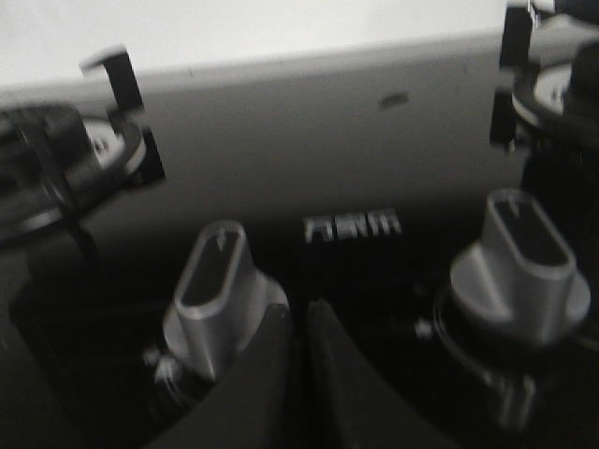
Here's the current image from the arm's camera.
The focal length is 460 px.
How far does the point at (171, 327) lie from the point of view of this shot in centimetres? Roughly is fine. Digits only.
16
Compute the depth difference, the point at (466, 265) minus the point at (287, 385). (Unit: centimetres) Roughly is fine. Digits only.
9
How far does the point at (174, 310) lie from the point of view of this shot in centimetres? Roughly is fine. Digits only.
16
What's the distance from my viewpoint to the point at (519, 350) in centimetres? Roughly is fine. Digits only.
15
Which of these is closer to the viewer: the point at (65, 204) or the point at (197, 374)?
point at (197, 374)
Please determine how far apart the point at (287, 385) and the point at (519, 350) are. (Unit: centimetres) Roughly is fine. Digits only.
11
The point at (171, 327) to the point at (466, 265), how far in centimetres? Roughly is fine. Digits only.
10
